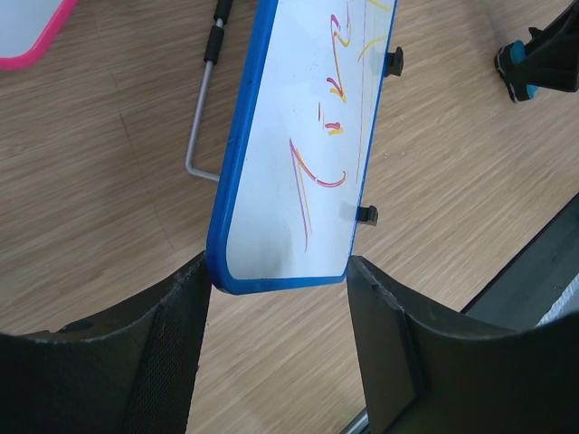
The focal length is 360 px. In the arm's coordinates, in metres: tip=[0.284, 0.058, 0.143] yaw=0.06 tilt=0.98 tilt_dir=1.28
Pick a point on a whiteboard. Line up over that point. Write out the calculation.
Whiteboard: pixel (294, 199)
Where the gripper would land: (274, 260)
Offset right in the picture ≈ 0.013 m
Offset up in the picture ≈ 0.028 m
Picture right, in the arm's axes = (cos(yaw), sin(yaw)) = (cos(0.06), sin(0.06)) = (0.998, 0.060)
Picture up, in the arm's axes = (-sin(yaw), cos(yaw)) = (-0.060, 0.998)
Move = offset right × picture right + offset up × picture up = 0.013 × (0.998, 0.060) + 0.028 × (-0.060, 0.998) = (0.011, 0.029) m
New position = tip + move = (0.284, 0.058) + (0.011, 0.029) = (0.295, 0.087) m
Distance to move = √(0.011² + 0.029²) = 0.031 m
Lined up already (within 0.02 m)? 0.031 ≥ 0.02, so no
